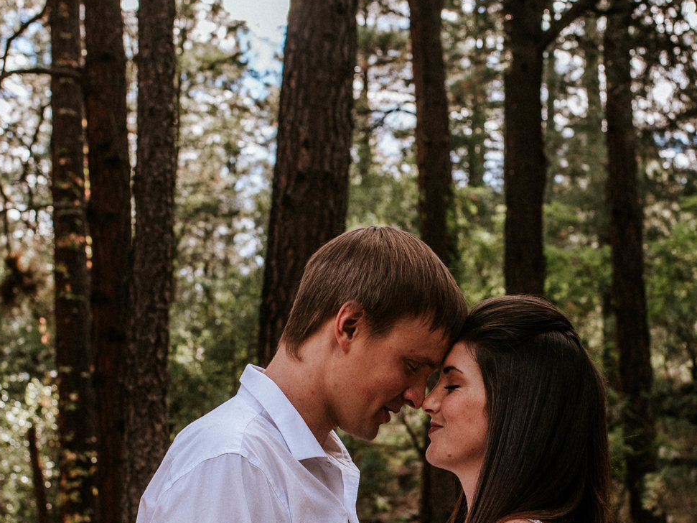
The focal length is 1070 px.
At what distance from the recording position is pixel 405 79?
600 inches

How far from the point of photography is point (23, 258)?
11295 millimetres

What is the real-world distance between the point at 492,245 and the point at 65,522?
806cm

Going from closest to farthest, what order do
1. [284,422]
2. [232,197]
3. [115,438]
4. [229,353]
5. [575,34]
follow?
[284,422]
[115,438]
[575,34]
[229,353]
[232,197]

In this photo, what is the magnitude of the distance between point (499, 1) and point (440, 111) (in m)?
2.60

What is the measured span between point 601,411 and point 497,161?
81.7ft

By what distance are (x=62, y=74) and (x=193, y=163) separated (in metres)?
12.0

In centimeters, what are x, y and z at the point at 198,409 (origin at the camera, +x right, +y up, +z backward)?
(-193, -194, -1397)

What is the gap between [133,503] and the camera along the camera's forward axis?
4549mm

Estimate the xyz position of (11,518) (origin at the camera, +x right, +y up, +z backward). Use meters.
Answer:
(-5.48, -4.22, -17.69)

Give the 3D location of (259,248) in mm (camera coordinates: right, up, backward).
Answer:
(-1735, 227, -21461)

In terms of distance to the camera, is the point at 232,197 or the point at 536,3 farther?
the point at 232,197

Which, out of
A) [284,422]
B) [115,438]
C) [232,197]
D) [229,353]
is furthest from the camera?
[232,197]

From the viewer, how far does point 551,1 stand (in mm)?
9786

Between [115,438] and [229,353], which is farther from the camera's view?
[229,353]

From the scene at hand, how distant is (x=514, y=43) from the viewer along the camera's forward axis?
9.83 metres

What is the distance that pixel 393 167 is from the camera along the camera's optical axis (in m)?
19.0

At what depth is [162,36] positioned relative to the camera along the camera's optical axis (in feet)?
16.9

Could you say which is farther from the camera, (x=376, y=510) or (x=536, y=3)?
(x=376, y=510)

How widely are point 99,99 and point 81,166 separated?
1648mm

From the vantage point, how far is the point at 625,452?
9950 mm

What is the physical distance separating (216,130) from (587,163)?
8910 millimetres

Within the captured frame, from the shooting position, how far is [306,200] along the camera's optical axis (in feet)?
15.6
